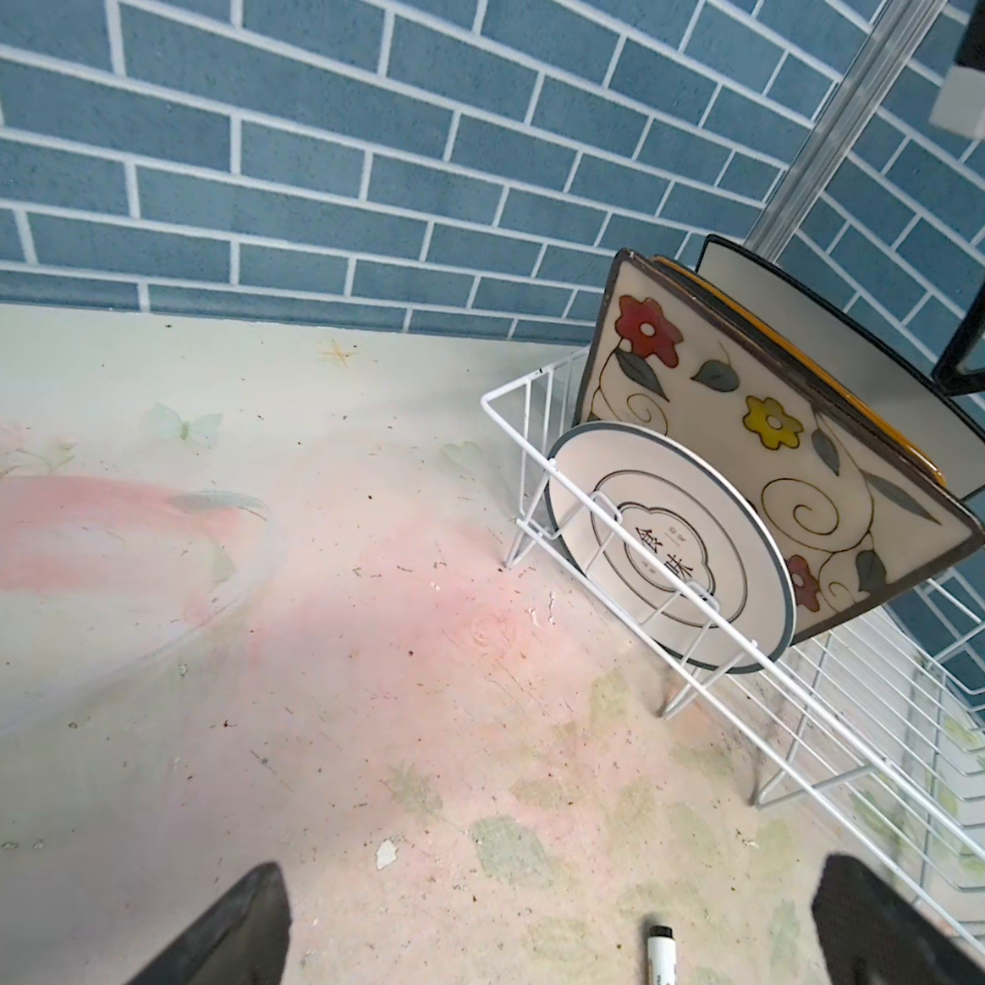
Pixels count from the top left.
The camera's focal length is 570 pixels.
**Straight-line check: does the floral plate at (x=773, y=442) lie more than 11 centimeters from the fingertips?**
Yes.

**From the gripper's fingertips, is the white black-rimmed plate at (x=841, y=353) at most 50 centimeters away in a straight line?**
Yes.

